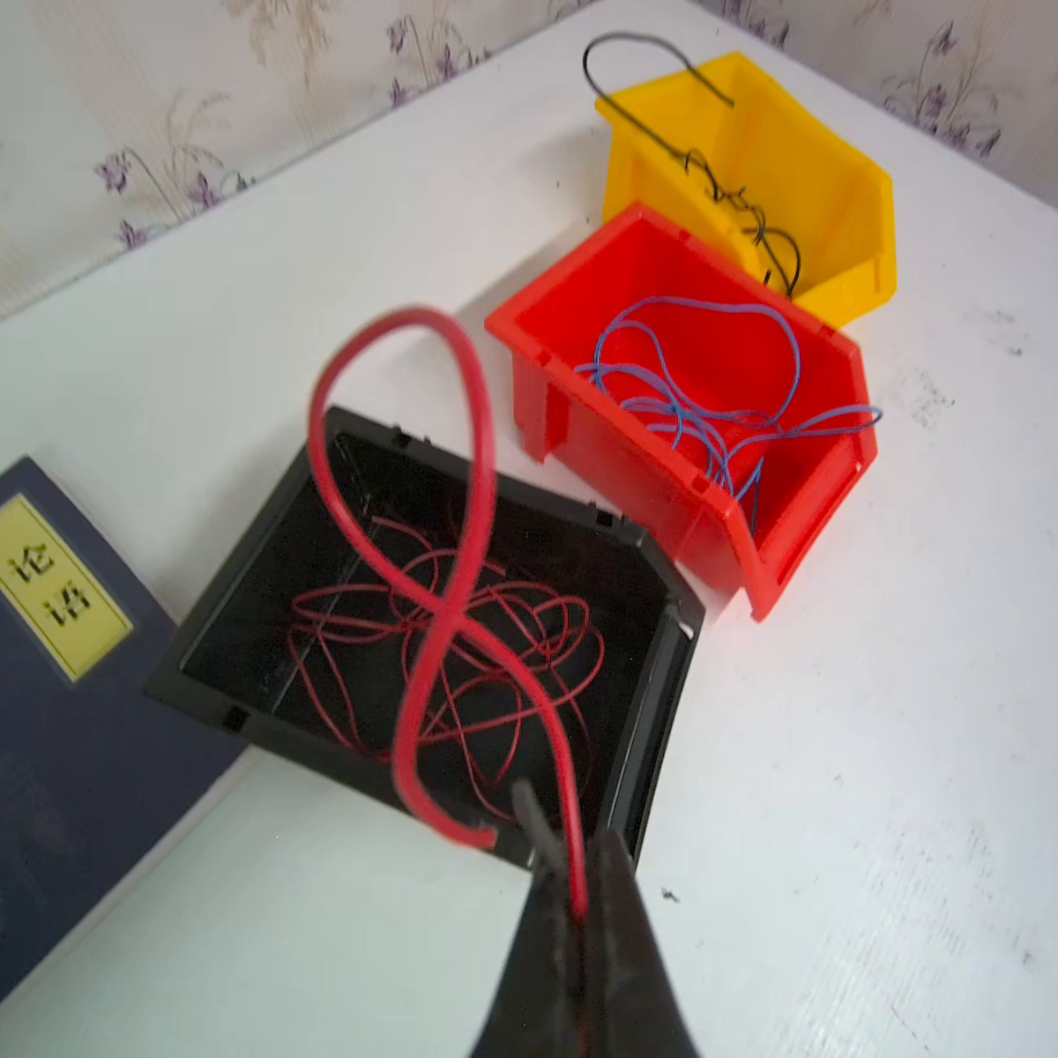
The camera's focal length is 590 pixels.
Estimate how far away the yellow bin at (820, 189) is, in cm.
35.3
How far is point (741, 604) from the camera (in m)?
0.312
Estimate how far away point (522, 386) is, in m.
0.302
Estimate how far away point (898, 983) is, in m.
0.247
